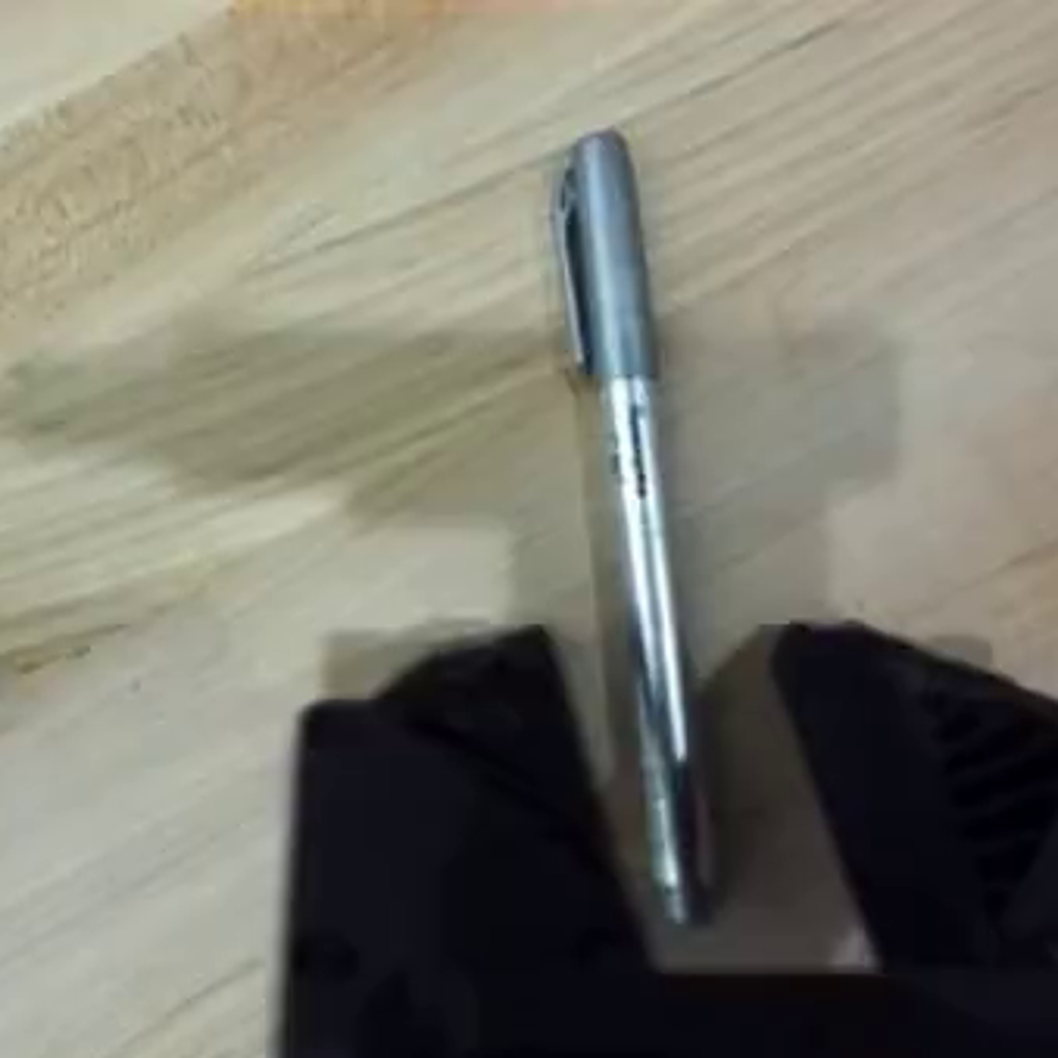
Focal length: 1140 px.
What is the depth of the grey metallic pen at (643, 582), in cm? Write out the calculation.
Physical span ≈ 14.0 cm
Edges: (586, 138), (687, 921)
Span in the image = √((687 - 586)² + (921 - 138)²) = 789 px
Distance = focal length × physical span / span in the image = 1140 × 14.0 / 789 = 20.2 cm
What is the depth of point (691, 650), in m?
0.21
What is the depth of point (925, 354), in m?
0.21
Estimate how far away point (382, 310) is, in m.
0.21
